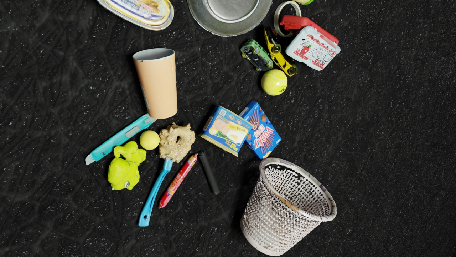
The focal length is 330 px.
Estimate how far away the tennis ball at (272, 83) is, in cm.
81.6
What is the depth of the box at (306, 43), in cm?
81.4
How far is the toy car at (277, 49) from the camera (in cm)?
79.8
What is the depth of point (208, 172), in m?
0.797
